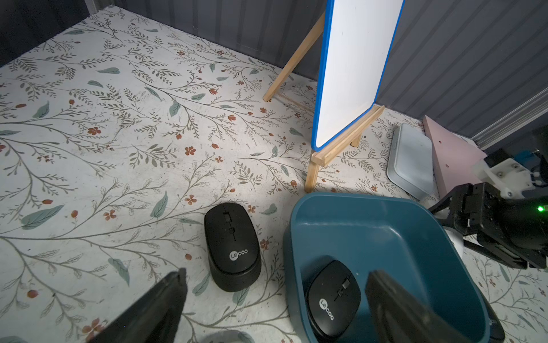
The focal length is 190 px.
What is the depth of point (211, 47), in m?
0.472
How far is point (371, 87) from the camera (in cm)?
32.0
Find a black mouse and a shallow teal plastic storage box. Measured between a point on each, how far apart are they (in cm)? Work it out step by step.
Black mouse: at (231, 235), depth ≈ 22.4 cm
Shallow teal plastic storage box: at (374, 232), depth ≈ 31.5 cm
Gap in the image plane ≈ 21.5 cm
Depth gap = 31.5 - 22.4 = 9.1 cm
Total distance = √(gap in the image plane² + depth gap²) = √(21.5² + 9.1²) = 23.3 cm
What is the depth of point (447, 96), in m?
0.582
